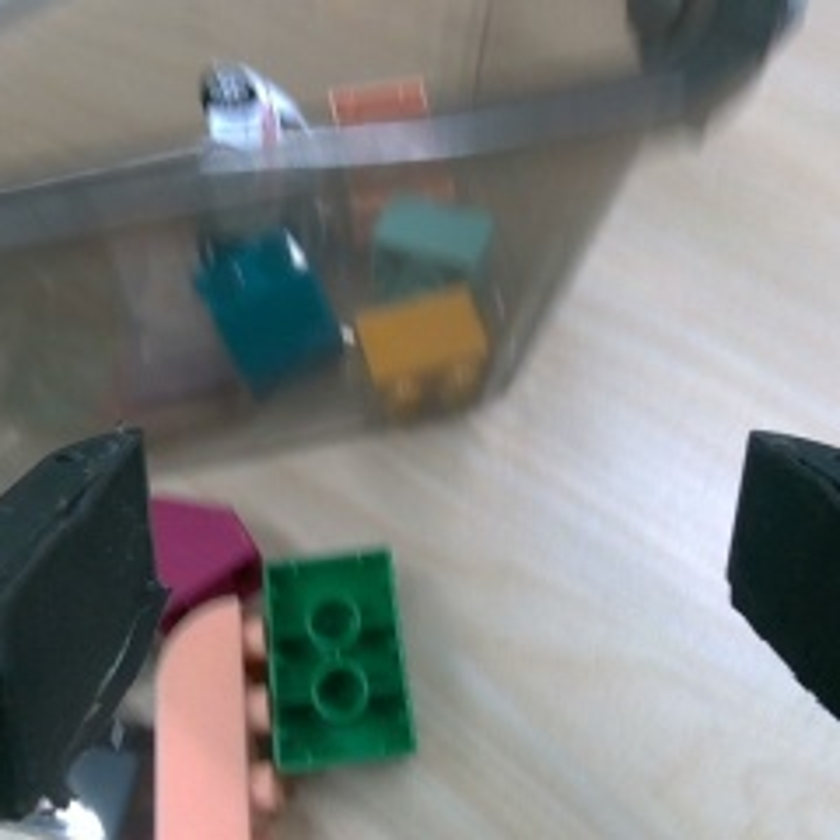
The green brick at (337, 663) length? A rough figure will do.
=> Around 5 cm
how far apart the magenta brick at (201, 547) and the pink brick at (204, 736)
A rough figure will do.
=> Around 4 cm
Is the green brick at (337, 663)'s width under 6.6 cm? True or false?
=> True
